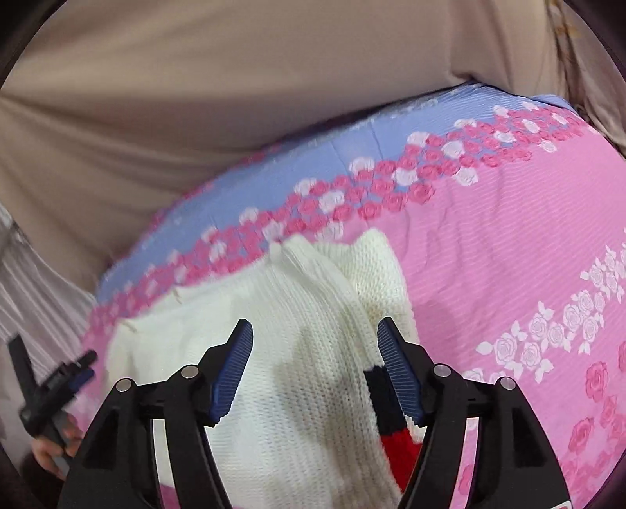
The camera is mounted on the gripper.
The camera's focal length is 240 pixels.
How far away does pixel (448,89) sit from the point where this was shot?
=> 13.0 inches.
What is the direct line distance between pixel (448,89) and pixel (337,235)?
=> 15.5 inches.
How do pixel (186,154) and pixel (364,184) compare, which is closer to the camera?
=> Pixel (364,184).
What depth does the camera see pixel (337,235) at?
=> 10.9 inches.
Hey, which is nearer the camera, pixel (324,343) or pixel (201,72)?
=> Pixel (324,343).
